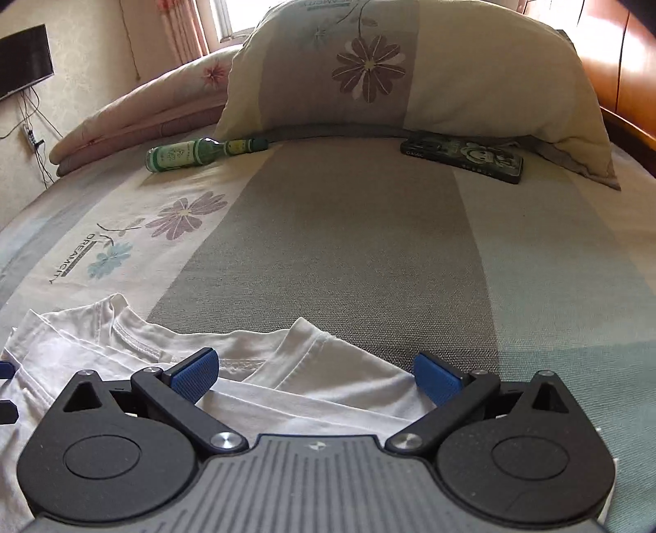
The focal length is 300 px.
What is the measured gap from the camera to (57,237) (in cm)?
38.7

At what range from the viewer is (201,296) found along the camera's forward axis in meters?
0.215

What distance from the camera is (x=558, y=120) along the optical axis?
27.0 cm

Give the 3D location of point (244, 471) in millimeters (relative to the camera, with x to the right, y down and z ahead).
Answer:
(-13, 34, 47)

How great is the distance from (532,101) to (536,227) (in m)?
0.219

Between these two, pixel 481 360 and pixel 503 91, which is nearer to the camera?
pixel 481 360

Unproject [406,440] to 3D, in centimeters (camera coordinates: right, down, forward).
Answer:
(1.8, 3.3, 5.6)

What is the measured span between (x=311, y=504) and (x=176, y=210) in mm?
372

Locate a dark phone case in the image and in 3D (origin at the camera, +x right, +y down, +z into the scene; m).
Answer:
(463, 160), at (0.169, -0.141, 0.310)

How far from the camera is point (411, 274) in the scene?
0.198m

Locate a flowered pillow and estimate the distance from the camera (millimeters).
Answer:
[410,78], 328 millimeters

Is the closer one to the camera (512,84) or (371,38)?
(512,84)

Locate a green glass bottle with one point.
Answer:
[197,154]

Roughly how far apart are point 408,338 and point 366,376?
0.112 feet

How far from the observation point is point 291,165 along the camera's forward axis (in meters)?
0.372

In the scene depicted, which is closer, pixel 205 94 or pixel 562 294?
pixel 562 294

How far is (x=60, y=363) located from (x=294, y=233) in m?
0.227

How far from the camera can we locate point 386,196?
279mm

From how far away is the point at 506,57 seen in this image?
26.8 centimetres

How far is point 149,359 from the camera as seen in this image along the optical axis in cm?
17.2
